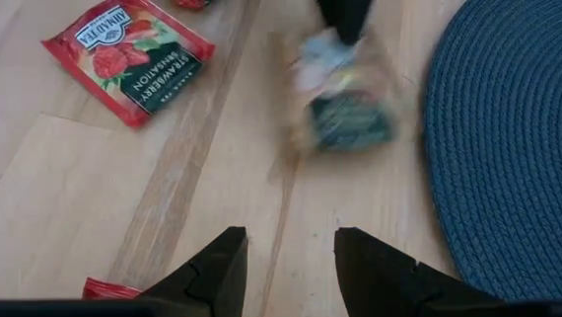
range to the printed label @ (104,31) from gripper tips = 16.2 cm.
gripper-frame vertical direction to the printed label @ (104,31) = Up.
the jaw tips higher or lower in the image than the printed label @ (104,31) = Lower.
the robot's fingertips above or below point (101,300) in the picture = Above.
